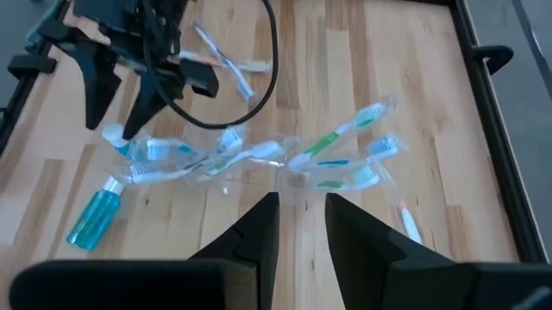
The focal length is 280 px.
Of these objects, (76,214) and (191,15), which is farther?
(191,15)

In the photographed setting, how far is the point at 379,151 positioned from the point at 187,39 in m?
0.387

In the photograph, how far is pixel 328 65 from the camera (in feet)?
1.599

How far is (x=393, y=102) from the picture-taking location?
1.552 ft

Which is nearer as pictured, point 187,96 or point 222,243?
point 222,243

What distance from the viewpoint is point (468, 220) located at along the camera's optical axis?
16.06 inches

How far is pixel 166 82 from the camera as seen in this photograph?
0.286 meters

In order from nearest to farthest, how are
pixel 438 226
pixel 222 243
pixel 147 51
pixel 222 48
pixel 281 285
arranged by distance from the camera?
pixel 222 243 < pixel 147 51 < pixel 281 285 < pixel 438 226 < pixel 222 48

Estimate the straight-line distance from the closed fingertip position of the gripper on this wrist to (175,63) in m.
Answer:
0.243

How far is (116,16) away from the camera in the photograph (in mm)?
246

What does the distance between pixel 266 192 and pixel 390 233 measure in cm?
32.2

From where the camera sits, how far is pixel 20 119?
0.387m

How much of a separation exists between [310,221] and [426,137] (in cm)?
24.4

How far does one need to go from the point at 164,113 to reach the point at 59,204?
0.178 meters

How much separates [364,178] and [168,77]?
0.214 metres

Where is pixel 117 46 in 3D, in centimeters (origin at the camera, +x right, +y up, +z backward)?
(-16.3, 11.3, -28.5)

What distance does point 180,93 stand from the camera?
0.307m

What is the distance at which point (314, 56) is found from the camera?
1.612 ft

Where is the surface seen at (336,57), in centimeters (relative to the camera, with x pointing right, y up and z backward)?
(10.7, 17.5, -49.6)

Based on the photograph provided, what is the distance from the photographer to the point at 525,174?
145.5 cm

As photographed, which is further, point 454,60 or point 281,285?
point 454,60

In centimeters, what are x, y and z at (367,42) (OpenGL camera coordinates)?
(17.0, 21.1, -51.9)

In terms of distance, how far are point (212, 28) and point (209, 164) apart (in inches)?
11.65

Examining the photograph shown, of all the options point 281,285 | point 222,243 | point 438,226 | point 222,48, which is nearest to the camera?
point 222,243

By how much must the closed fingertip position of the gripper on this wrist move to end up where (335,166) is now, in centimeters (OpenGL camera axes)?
(5.5, 0.7, -20.0)

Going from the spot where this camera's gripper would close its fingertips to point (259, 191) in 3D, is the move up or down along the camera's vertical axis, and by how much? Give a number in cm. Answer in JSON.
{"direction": "down", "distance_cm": 3.1}

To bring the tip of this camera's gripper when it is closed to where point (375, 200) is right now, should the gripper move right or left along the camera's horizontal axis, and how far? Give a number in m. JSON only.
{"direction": "right", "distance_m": 0.133}
